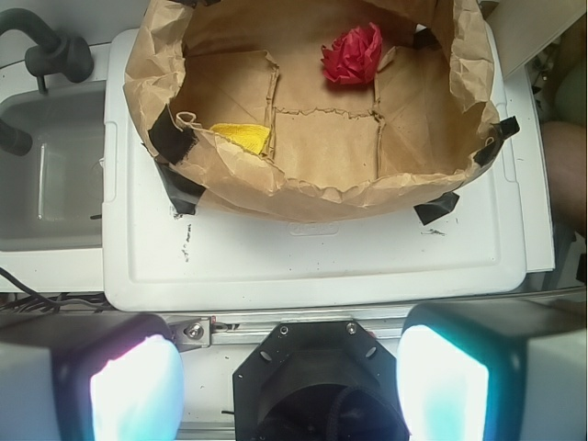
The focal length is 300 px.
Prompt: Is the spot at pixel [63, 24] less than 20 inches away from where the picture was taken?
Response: Yes

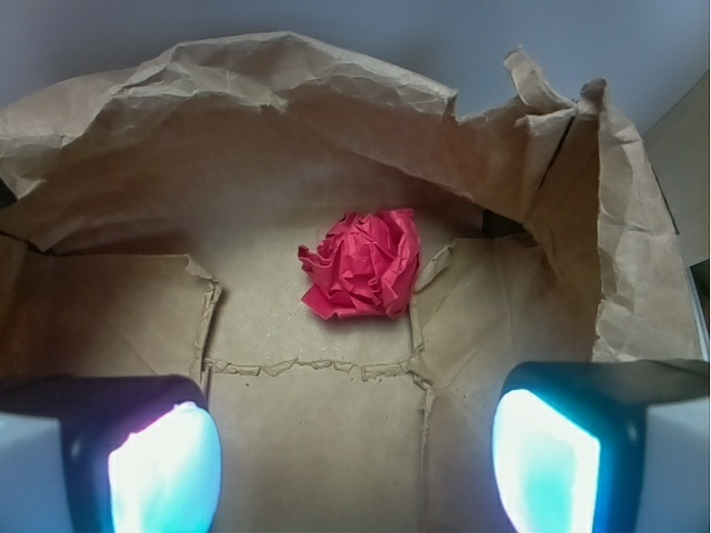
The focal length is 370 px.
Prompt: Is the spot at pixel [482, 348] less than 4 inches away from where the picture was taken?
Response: No

